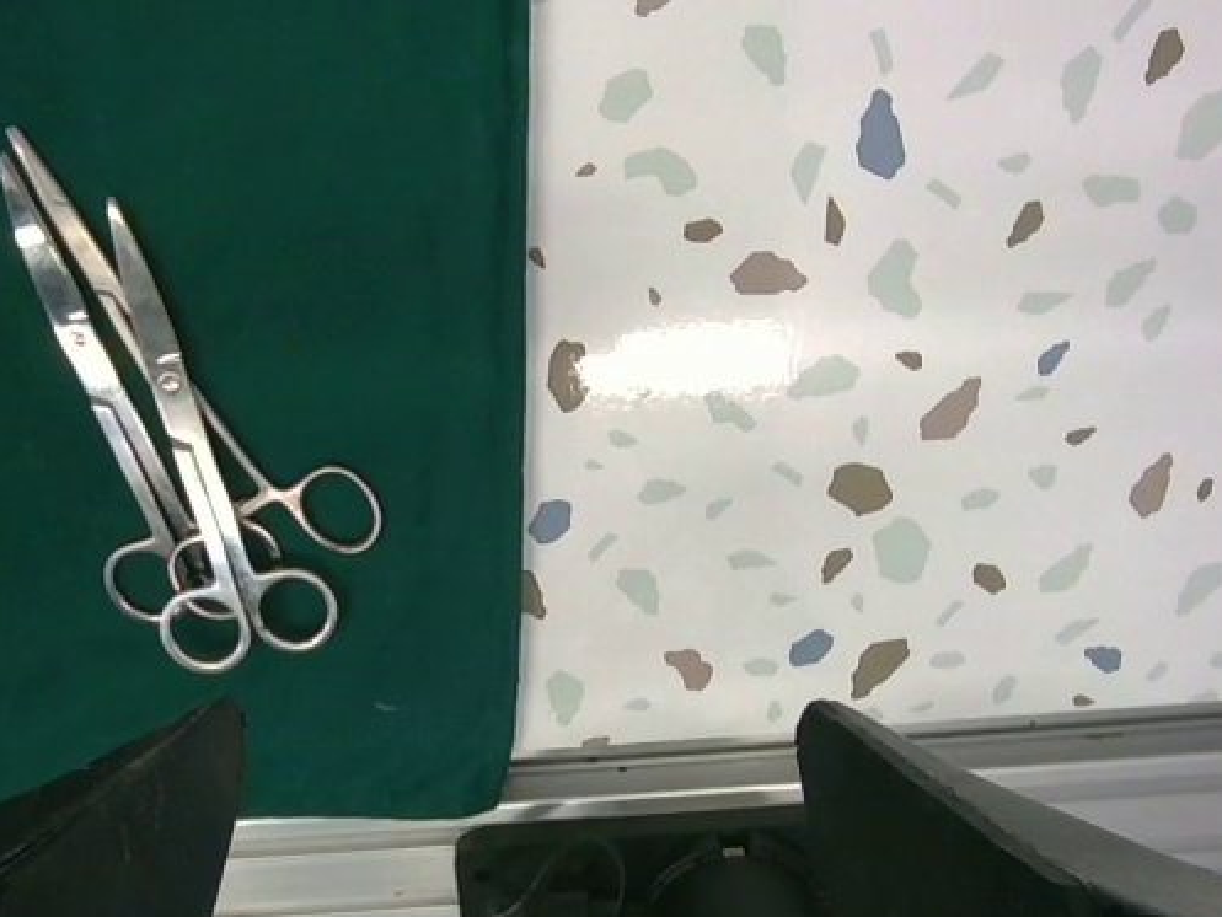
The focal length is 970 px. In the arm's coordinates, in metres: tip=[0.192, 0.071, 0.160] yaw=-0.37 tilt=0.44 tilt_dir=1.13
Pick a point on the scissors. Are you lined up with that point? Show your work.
Scissors: at (57, 207)
Where the gripper would land: (508, 452)
Gap right in the picture ≈ -0.118 m
Gap up in the picture ≈ 0.068 m
Picture right, in the arm's axes = (cos(yaw), sin(yaw)) = (cos(-0.37), sin(-0.37)) = (0.932, -0.362)
Picture up, in the arm's axes = (-sin(yaw), cos(yaw)) = (0.362, 0.932)
Move = gap right · picture right + gap up · picture up = -0.118 · (0.932, -0.362) + 0.068 · (0.362, 0.932) = (-0.085, 0.106) m
Goal = tip + move = (0.192, 0.071) + (-0.085, 0.106) = (0.107, 0.177) m
Length of the move = √((-0.085)² + 0.106²) = 0.136 m
Lined up (within 0.02 m)? 0.136 ≥ 0.02, so no
